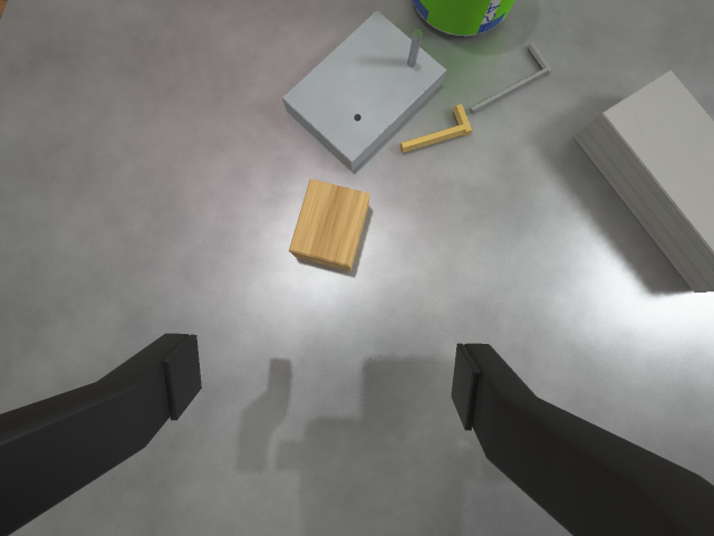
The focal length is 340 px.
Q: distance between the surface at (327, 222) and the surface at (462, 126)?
114 millimetres.
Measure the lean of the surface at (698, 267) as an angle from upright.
0 deg.
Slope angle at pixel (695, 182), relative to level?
0 deg.
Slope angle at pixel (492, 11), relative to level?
90 deg.
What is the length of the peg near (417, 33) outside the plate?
25 millimetres.
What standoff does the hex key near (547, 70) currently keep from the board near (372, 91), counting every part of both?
27 millimetres.
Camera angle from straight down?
8 deg.
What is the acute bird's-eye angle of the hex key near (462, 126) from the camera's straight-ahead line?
74 deg.
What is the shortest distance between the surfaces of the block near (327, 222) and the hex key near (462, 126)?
43 millimetres.
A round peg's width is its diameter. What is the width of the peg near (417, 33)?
6 millimetres.
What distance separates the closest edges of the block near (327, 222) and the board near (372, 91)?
20 millimetres.
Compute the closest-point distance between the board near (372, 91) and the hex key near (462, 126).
10 millimetres.
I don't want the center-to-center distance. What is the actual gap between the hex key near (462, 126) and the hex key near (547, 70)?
4 millimetres.
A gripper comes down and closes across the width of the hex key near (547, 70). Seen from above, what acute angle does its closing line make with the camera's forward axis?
29 deg.
